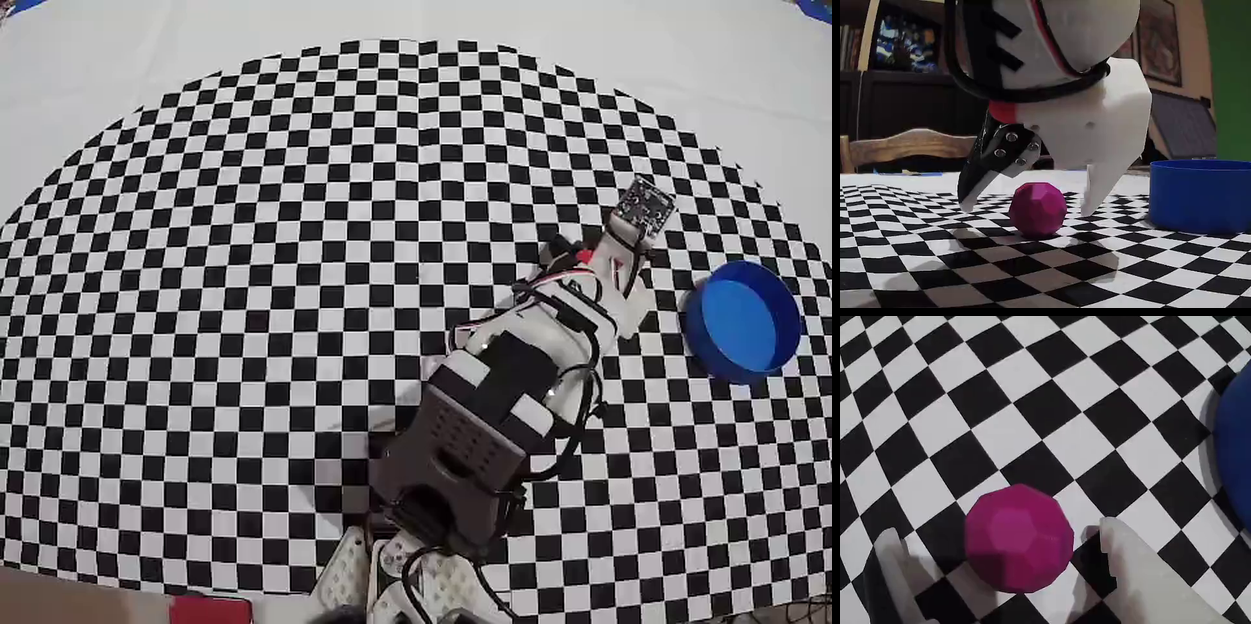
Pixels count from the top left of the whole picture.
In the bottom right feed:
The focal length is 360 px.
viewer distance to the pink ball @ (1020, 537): 92 mm
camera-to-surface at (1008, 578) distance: 93 mm
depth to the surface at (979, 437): 133 mm
